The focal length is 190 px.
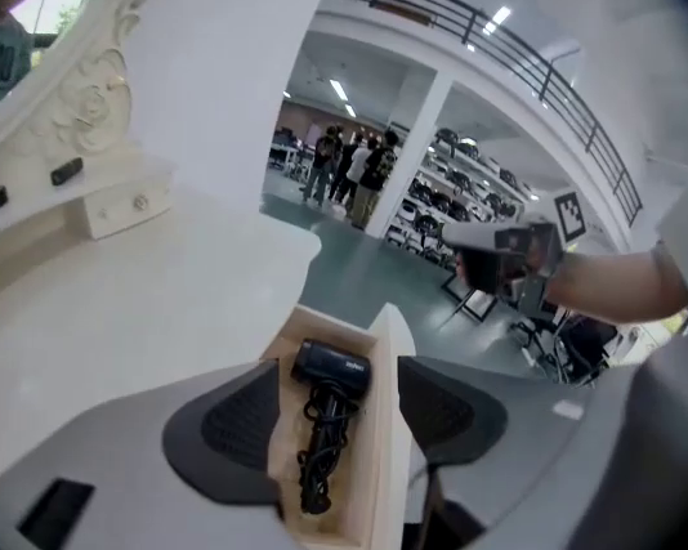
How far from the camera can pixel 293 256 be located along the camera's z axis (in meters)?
0.353

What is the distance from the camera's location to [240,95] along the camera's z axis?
439 millimetres

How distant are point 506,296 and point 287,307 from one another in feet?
0.965

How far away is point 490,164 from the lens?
81.68 inches

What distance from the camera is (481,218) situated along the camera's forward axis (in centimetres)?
262.2

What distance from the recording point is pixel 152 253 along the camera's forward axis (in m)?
0.224

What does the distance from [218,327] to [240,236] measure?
0.668ft

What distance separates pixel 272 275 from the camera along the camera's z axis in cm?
29.7

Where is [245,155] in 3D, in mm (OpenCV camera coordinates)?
(-397, -484, 651)

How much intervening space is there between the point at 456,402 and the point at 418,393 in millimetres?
23

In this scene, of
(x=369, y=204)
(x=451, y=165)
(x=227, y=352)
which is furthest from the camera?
(x=369, y=204)

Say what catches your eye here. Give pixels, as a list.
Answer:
- hair dryer (333, 369)

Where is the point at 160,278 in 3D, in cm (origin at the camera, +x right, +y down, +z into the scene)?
(-25.0, 0.9, 20.4)

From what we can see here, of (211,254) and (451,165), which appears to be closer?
(211,254)

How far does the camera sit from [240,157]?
628mm

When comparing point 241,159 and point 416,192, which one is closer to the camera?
point 241,159

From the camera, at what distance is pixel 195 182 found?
1.516 ft

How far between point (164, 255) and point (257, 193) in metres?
0.806
